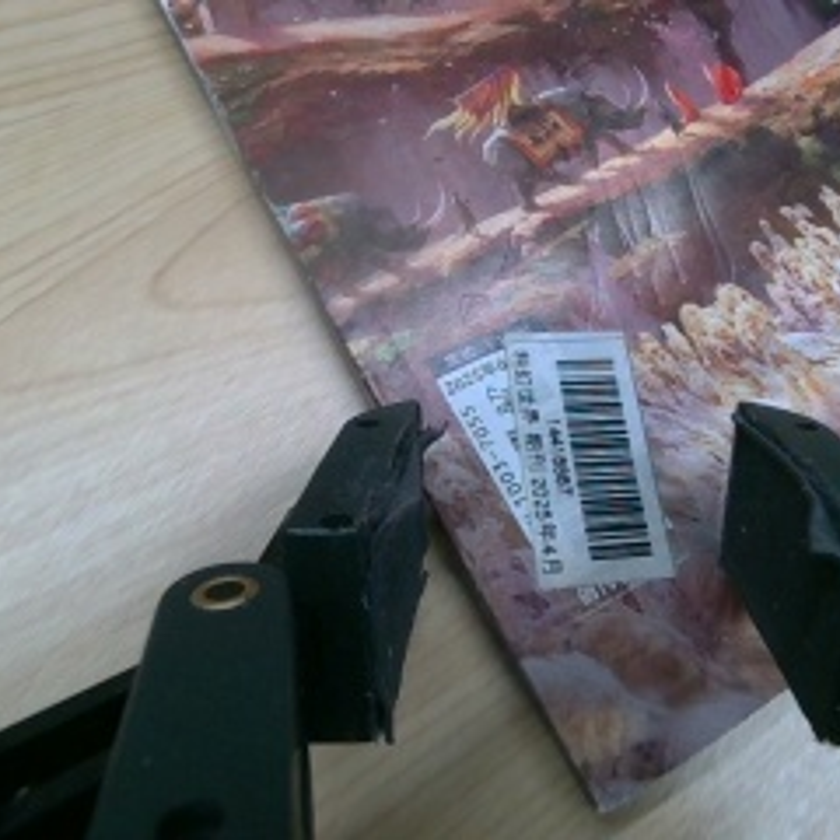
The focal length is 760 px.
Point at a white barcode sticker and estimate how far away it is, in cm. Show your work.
Position in the image: (589, 460)
Endpoints: (522, 464), (644, 448)
Size in pixels = √((644 − 522)² + (464 − 448)²) = 123 px
Physical size ≈ 1.6 cm
Distance = focal length × physical size ÷ size in pixels = 760 × 1.6 ÷ 123 = 9.9 cm
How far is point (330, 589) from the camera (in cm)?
7.0
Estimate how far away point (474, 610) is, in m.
0.096
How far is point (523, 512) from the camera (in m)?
0.095
